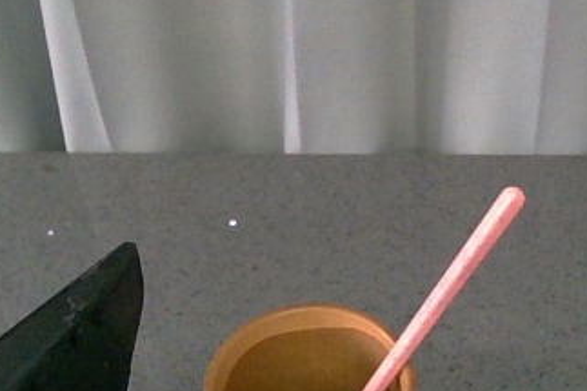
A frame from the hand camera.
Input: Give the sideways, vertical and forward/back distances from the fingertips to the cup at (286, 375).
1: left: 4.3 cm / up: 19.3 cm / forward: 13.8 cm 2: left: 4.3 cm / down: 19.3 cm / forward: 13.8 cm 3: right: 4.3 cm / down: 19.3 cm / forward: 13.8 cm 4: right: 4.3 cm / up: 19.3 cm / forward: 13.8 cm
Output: 2: left: 4.3 cm / down: 19.3 cm / forward: 13.8 cm
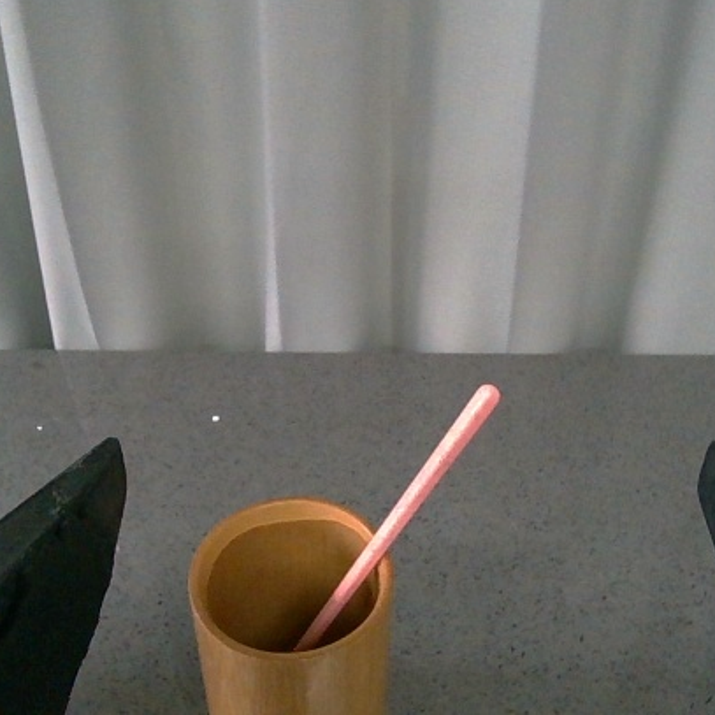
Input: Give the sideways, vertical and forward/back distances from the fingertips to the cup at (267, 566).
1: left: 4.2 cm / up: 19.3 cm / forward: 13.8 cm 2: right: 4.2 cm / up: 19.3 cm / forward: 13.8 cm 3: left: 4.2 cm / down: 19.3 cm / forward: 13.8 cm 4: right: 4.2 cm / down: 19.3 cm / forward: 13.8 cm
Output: 3: left: 4.2 cm / down: 19.3 cm / forward: 13.8 cm
